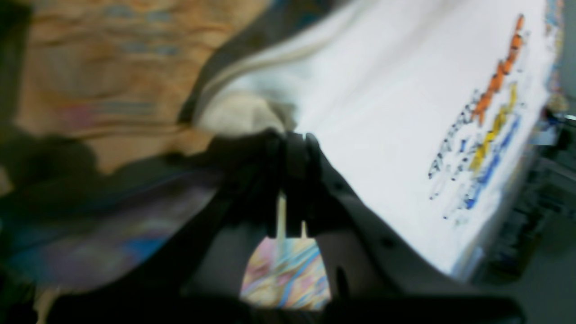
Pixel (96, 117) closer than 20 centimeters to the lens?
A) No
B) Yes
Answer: B)
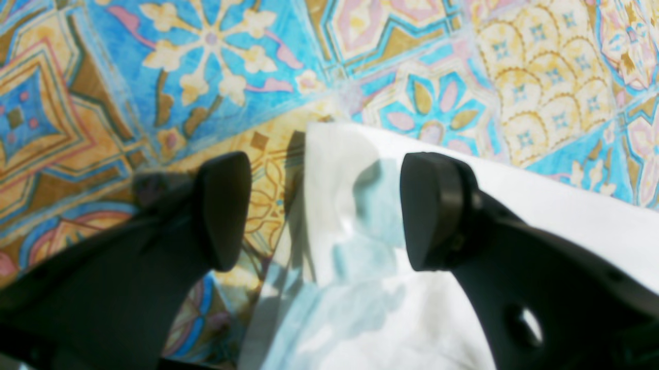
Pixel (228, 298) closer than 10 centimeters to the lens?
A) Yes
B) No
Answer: B)
